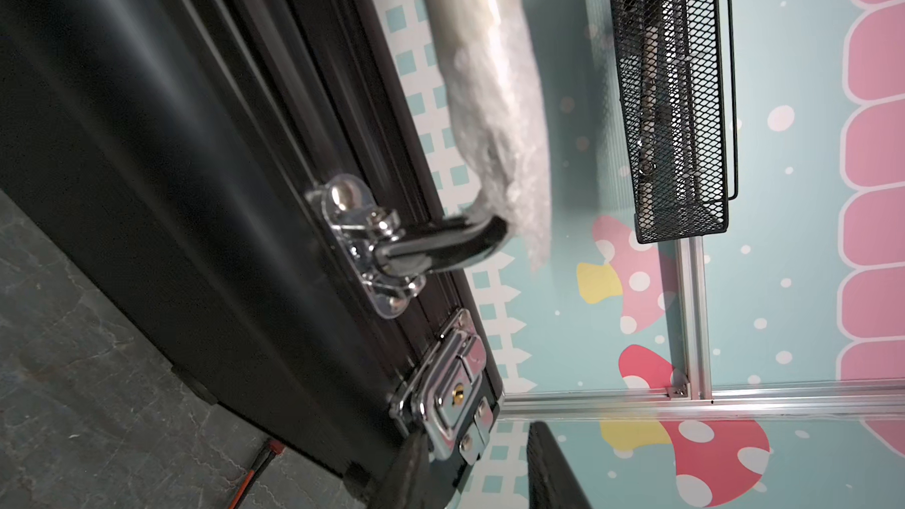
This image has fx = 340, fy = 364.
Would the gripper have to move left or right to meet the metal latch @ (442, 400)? left
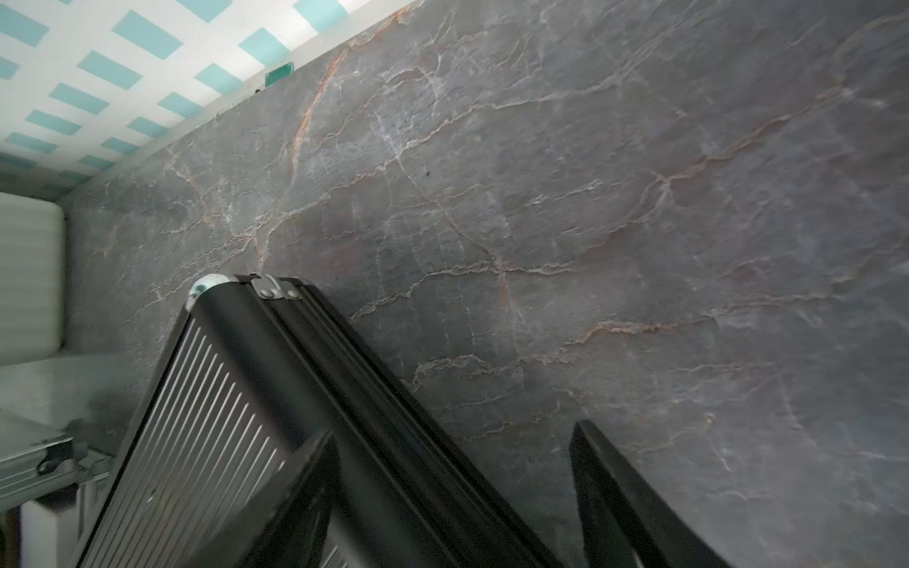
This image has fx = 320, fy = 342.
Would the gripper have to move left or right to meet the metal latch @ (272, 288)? left
